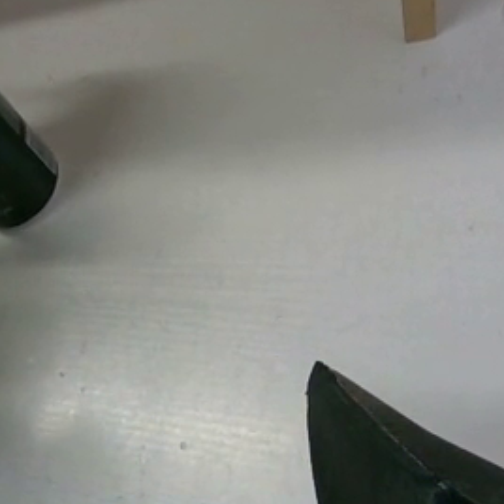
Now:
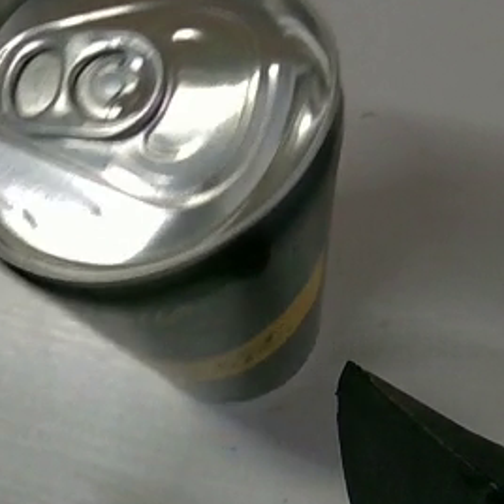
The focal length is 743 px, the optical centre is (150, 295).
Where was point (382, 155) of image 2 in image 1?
[92, 94]
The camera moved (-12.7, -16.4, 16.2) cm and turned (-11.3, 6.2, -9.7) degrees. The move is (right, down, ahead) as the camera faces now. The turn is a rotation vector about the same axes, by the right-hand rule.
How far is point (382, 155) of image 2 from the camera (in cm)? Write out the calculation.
Match in image 1: (92, 94)
Lens distortion: small
Without the rotation = (92, 94) rotated by (11.3, -6.2, 9.7) degrees = (54, -93)
Disparity in x = 54 - 382 = -328 px
Pixels from centre = 54 - 150 = -96 px
Depth = (focal length × move right - pixels from centre × move ahead) / disparity = (743 × (-12.7) - (-96) × 16.2) / (-328) = (-9436.1 - (-1555.2)) / (-328) = -7880.9 / (-328) = 24.0 cm
